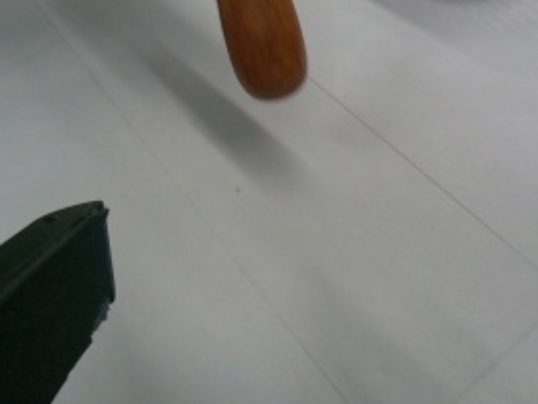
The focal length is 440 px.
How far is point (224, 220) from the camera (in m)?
0.210
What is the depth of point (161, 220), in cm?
21.5
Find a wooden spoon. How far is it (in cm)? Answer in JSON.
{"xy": [262, 33], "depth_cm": 16.2}
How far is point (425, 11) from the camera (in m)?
0.253
